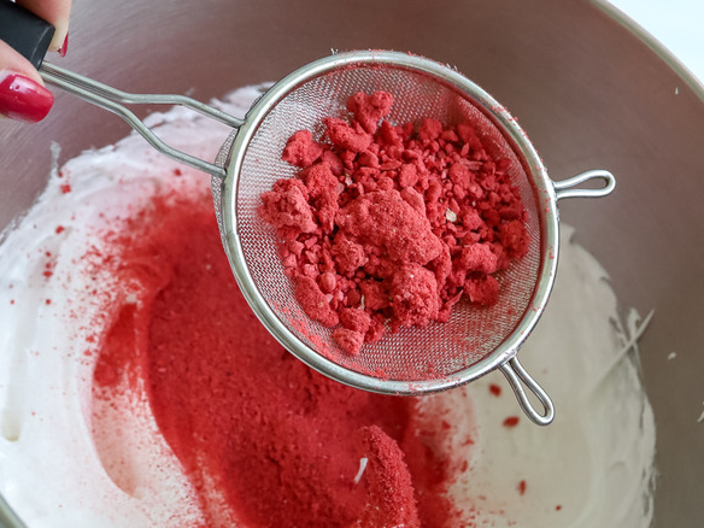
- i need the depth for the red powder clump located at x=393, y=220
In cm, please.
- 21.5 cm.
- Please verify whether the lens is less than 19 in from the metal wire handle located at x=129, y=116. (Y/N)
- Y.
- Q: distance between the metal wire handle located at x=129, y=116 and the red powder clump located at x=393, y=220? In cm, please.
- 6.1 cm.
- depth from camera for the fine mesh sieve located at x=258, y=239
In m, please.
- 0.228 m.
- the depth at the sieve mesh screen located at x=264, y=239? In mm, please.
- 229 mm.
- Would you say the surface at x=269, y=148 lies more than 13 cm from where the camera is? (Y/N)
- Y.
